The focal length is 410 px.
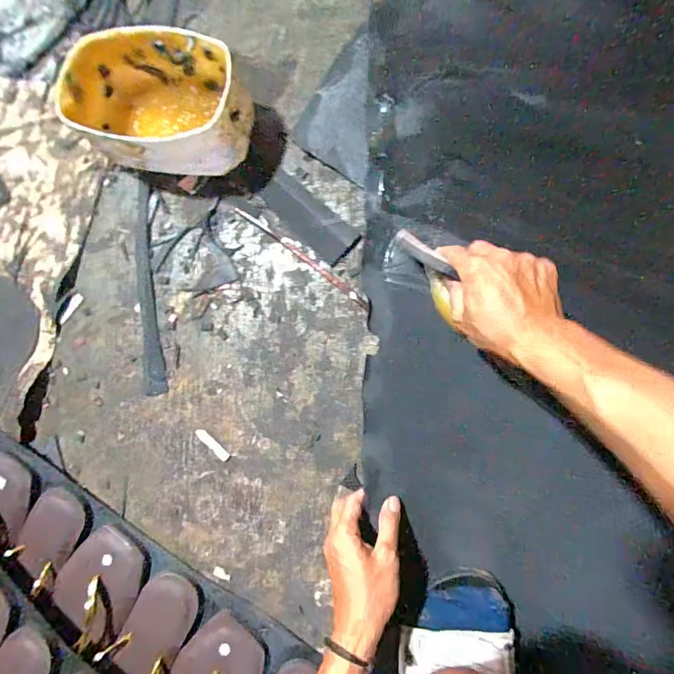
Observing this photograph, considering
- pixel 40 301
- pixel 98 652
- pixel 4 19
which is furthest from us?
pixel 4 19

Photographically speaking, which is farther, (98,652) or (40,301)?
(40,301)

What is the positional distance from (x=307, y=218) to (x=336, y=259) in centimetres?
6.2

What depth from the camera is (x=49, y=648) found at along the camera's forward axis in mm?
446

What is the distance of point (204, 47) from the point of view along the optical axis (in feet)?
1.437

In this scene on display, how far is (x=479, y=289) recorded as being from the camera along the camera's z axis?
337 millimetres

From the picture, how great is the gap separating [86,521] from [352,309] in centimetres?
41.5

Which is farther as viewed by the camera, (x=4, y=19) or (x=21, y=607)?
(x=4, y=19)

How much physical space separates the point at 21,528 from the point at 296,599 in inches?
13.58

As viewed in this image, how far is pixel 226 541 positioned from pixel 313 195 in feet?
1.404

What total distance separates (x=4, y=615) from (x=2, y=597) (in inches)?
0.74

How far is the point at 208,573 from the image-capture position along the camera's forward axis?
1.610 ft

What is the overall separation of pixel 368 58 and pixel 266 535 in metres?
0.576

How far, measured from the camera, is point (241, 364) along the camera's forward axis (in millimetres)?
501

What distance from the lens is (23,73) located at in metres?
0.562

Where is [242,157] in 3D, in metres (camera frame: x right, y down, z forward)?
(-0.111, -0.212, 0.483)

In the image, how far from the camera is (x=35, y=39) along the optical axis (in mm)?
562

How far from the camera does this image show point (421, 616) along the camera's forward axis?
1.381ft

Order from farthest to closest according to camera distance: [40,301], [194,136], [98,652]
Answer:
1. [40,301]
2. [98,652]
3. [194,136]

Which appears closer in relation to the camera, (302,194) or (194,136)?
(194,136)

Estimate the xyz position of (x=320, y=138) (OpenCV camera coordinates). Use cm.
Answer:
(-1.9, -24.0, 49.5)

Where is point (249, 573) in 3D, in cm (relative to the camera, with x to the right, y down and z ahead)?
(-10.4, 28.0, 48.4)

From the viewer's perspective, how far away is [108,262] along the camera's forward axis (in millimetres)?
527
